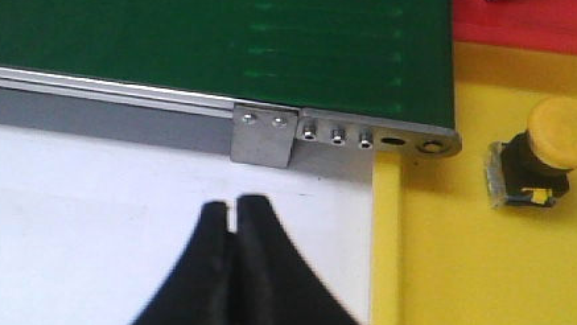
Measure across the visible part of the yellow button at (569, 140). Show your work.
Real span ≈ 3.6 cm
Opposite edges: (569, 98), (569, 169)
Span in pixels = 169 − 98 = 71 px
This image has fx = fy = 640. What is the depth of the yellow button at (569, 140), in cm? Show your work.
Distance from the camera = focal length × real span / span in pixels = 640 × 3.6 / 71 = 32.5 cm
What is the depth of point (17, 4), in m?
0.354
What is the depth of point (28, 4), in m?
0.354
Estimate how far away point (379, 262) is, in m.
0.326
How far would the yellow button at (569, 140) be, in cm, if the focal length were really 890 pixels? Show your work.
Distance from the camera = focal length × real span / span in pixels = 890 × 3.6 / 71 = 45.1 cm
